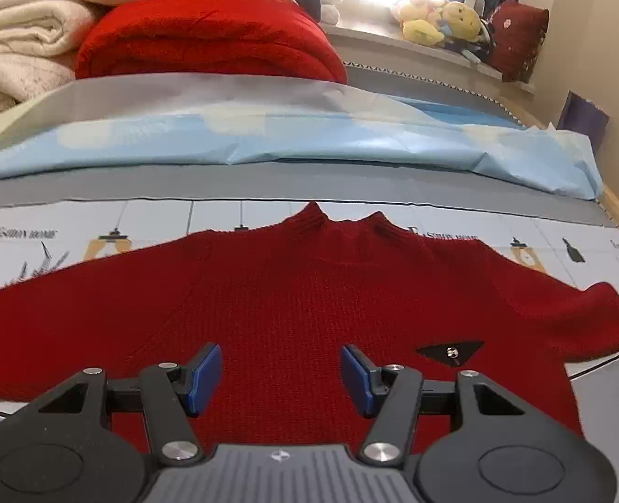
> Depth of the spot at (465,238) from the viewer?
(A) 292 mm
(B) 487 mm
B
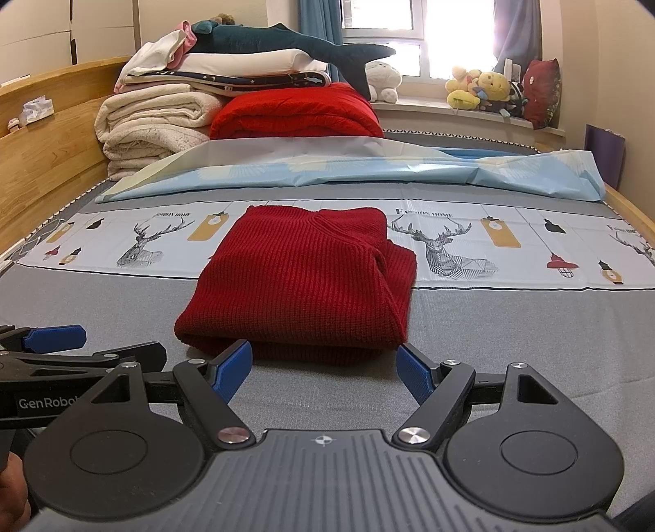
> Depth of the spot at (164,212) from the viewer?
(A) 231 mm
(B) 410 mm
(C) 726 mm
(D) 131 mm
C
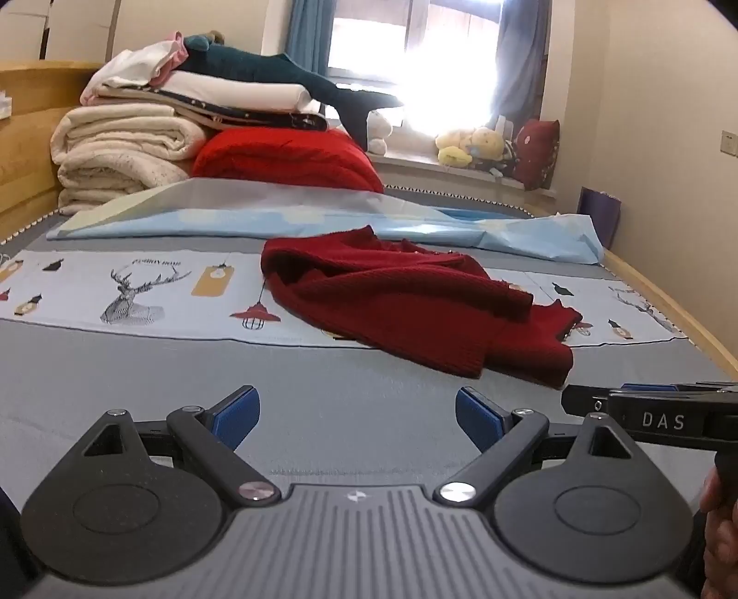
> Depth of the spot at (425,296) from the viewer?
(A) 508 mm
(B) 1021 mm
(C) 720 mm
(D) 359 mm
A
